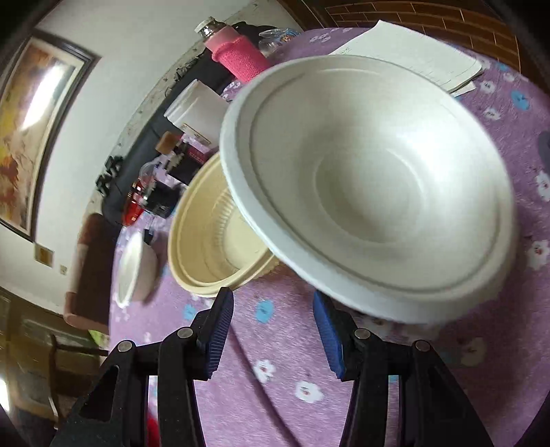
Operator: the depth at the spot at (x=428, y=334) (cm)?
Robot: I'd say 8 cm.
Operator: How far away from the viewer does the spot at (x=397, y=180) sit (cm)?
Robot: Close to 12 cm.
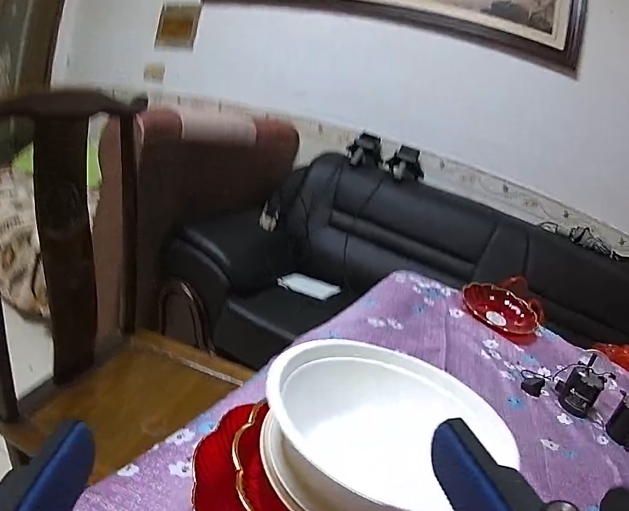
Operator: the depth at the spot at (x=149, y=242) (cm)?
Robot: I'd say 135 cm.
Operator: How far away from the viewer does the spot at (x=250, y=6) sit (cm)?
Robot: Close to 199 cm.
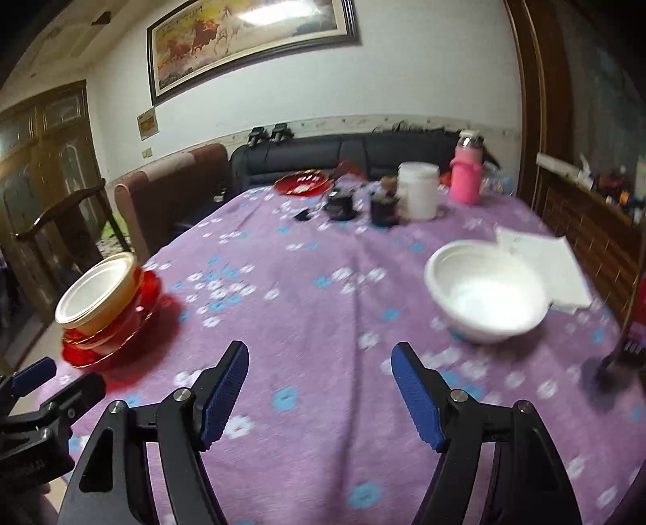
Operator: the depth at the spot at (x=228, y=266) (cm)?
Robot: I'd say 40 cm.
Operator: How far away from the viewer does the spot at (x=108, y=325) sit (cm)?
Robot: Close to 20 cm.
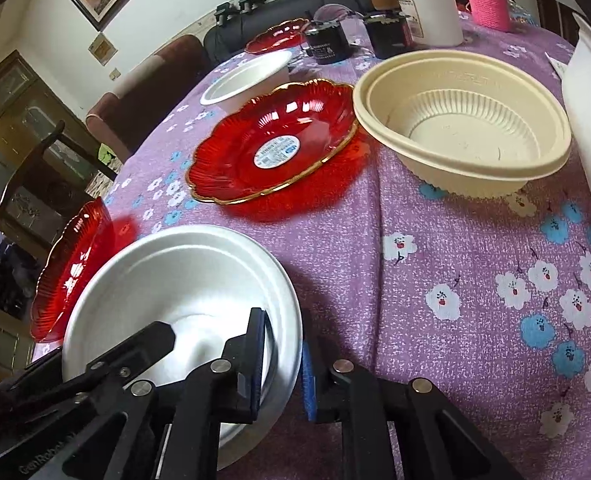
Operator: the depth at the spot at (x=270, y=256) (cm)?
Robot: I'd say 12 cm.
Operator: How far away from the viewer does the spot at (x=241, y=28) sit (cm)?
Robot: Close to 109 cm.
